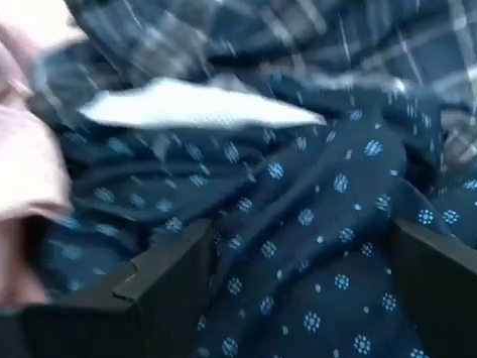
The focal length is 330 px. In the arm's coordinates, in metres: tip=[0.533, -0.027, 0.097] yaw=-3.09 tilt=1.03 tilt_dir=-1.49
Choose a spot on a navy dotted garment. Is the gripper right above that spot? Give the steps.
Navy dotted garment: pixel (301, 190)
Spot straight below the gripper: (301, 236)
Gap right in the image ≈ 0.001 m
Gap up in the image ≈ 0.011 m
Image right, in the arm's axes = (cos(yaw), sin(yaw)) = (cos(-3.09), sin(-3.09)) = (-0.999, -0.052)
Image up, in the arm's axes = (-sin(yaw), cos(yaw)) = (0.052, -0.999)
Move = gap right * image right + gap up * image up = 0.001 * (-0.999, -0.052) + 0.011 * (0.052, -0.999) = (0.000, -0.011) m
Target = tip + move = (0.533, -0.027) + (0.000, -0.011) = (0.533, -0.038) m
Length of the move = sqrt(0.000^2 + (-0.011)^2) = 0.011 m
Lined up (within 0.02 m)? 0.011 < 0.02, so yes
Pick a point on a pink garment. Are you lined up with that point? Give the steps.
Pink garment: pixel (6, 171)
Spot straight below the gripper: (301, 236)
Gap right in the image ≈ -0.106 m
Gap up in the image ≈ 0.022 m
Image right, in the arm's axes = (cos(yaw), sin(yaw)) = (cos(-3.09), sin(-3.09)) = (-0.999, -0.052)
Image up, in the arm's axes = (-sin(yaw), cos(yaw)) = (0.052, -0.999)
Move = gap right * image right + gap up * image up = -0.106 * (-0.999, -0.052) + 0.022 * (0.052, -0.999) = (0.107, -0.016) m
Target = tip + move = (0.533, -0.027) + (0.107, -0.016) = (0.640, -0.043) m
Length of the move = sqrt(0.107^2 + (-0.016)^2) = 0.108 m
Lined up (within 0.02 m)? 0.108 >= 0.02, so no
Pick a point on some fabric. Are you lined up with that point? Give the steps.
Fabric: pixel (152, 106)
Spot straight below the gripper: (301, 236)
Gap right in the image ≈ -0.058 m
Gap up in the image ≈ 0.054 m
Image right, in the arm's axes = (cos(yaw), sin(yaw)) = (cos(-3.09), sin(-3.09)) = (-0.999, -0.052)
Image up, in the arm's axes = (-sin(yaw), cos(yaw)) = (0.052, -0.999)
Move = gap right * image right + gap up * image up = -0.058 * (-0.999, -0.052) + 0.054 * (0.052, -0.999) = (0.061, -0.051) m
Target = tip + move = (0.533, -0.027) + (0.061, -0.051) = (0.594, -0.078) m
Length of the move = sqrt(0.061^2 + (-0.051)^2) = 0.080 m
Lined up (within 0.02 m)? 0.080 >= 0.02, so no
